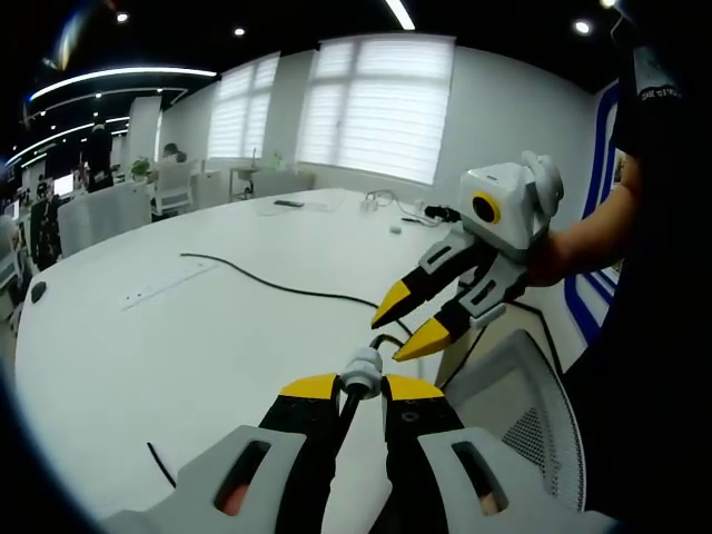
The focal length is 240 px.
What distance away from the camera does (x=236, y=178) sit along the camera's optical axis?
3.044m

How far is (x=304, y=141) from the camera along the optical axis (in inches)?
108.05

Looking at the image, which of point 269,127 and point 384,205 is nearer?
point 384,205

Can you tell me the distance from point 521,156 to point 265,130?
3.399 meters

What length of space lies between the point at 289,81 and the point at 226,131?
1650mm

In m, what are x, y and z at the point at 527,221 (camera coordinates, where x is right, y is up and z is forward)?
(0.122, 0.035, 0.137)

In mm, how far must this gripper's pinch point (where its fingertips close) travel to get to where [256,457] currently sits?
76

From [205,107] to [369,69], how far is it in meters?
3.867

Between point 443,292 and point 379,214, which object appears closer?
point 443,292

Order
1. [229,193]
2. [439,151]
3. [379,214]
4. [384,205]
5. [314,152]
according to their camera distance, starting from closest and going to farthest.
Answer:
[379,214]
[384,205]
[439,151]
[314,152]
[229,193]

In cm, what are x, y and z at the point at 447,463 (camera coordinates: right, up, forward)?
(2.4, -5.3, 4.5)

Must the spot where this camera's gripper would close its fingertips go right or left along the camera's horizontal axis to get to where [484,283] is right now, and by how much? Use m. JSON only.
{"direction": "right", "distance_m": 0.099}

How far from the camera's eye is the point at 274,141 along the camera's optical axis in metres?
2.915

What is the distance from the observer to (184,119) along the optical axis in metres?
3.747

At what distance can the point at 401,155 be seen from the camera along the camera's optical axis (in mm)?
2318

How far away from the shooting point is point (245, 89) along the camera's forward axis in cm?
284.5

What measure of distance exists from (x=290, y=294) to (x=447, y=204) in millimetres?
2148

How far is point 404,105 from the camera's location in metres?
2.082

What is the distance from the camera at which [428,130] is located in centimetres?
209.2

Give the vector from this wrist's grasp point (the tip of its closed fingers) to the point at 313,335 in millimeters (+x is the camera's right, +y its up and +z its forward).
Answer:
(-86, -57, 285)

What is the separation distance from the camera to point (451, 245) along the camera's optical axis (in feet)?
0.692

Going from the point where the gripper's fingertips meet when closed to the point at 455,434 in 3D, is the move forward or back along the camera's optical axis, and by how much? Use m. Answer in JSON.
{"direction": "back", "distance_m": 0.059}

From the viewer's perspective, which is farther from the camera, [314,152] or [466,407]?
[314,152]

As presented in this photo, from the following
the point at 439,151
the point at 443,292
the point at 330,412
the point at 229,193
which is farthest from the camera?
the point at 229,193

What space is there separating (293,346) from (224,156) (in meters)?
4.506

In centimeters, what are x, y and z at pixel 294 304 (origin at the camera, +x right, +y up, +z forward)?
(-13.5, -7.1, 47.1)

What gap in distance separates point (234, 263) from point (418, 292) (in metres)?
0.543
